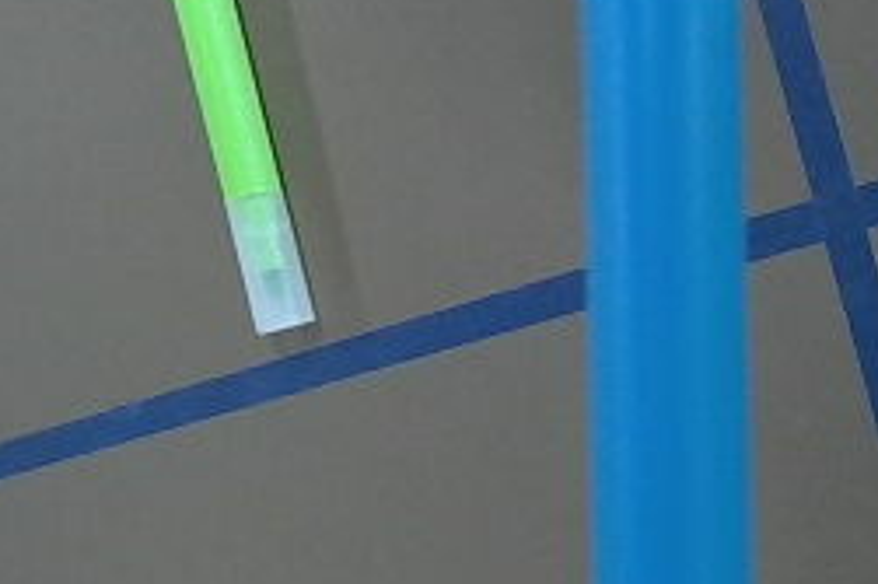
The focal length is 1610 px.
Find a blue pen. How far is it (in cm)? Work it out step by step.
Location: (673, 519)
Edge pixels: (595, 463), (745, 460)
Span in the image = √((745 − 595)² + (463 − 460)²) = 150 px
Real span ≈ 1.4 cm
Distance = focal length × real span / span in the image = 1610 × 1.4 / 150 = 15.0 cm
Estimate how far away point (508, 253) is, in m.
0.401
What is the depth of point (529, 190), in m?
0.398
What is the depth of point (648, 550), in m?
0.143
